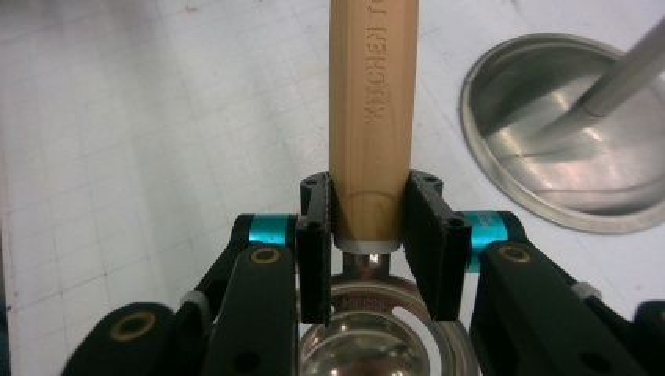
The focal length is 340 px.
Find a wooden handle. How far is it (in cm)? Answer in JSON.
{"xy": [372, 24], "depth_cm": 8.4}
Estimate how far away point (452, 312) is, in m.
0.078
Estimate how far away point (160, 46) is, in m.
0.248
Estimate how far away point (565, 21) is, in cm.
25.2
